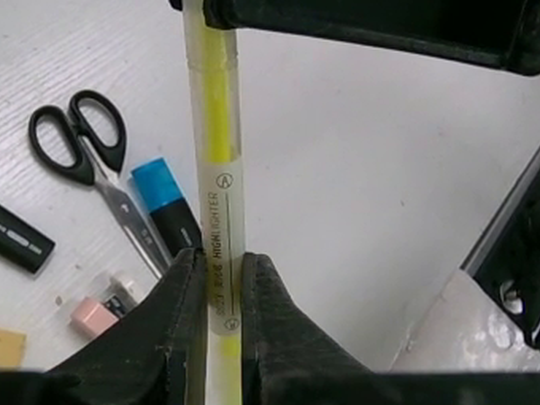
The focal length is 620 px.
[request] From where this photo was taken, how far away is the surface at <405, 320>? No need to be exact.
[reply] 493 millimeters
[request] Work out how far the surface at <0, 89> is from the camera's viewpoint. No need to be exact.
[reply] 409 millimeters
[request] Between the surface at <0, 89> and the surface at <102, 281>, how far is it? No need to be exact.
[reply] 146 millimeters
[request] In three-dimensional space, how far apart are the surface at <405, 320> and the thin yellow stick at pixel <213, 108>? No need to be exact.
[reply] 405 millimeters
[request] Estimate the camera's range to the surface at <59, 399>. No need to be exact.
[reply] 40 millimeters
